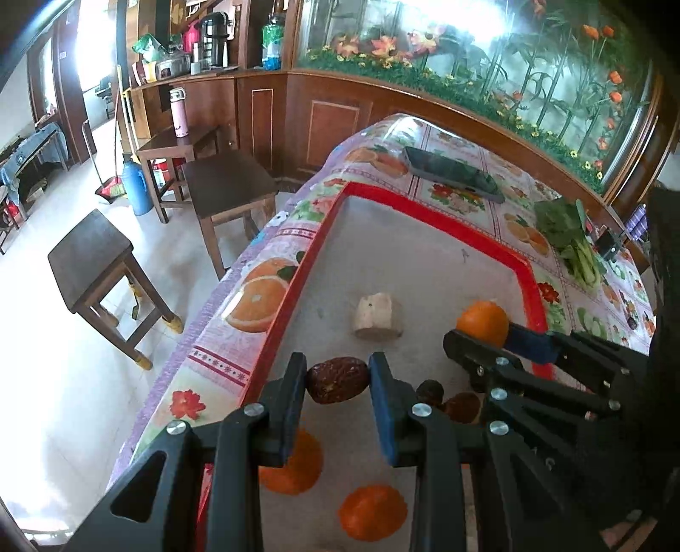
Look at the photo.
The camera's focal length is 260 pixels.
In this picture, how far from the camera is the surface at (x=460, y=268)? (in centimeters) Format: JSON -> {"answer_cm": 21.9}
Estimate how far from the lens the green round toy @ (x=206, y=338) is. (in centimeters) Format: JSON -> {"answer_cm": null}
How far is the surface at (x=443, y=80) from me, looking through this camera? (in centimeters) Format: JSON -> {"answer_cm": 78.6}
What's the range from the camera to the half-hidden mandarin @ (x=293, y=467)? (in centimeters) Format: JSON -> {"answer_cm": 9.7}
